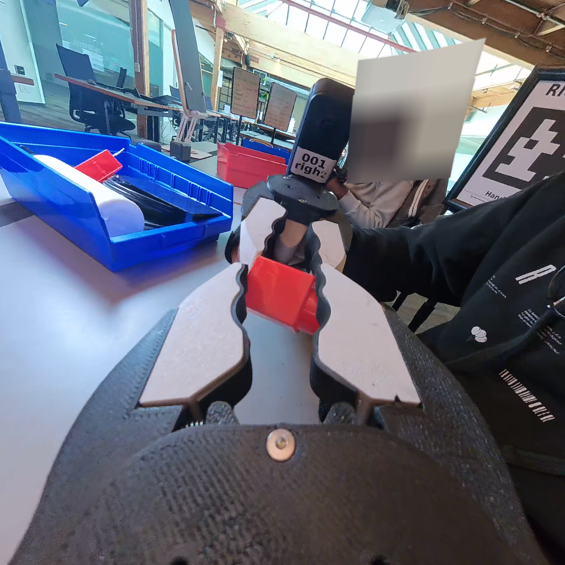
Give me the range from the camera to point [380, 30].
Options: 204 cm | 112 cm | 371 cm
371 cm
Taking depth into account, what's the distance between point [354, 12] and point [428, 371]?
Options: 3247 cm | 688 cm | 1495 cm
688 cm
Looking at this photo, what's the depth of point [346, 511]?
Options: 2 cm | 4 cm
4 cm
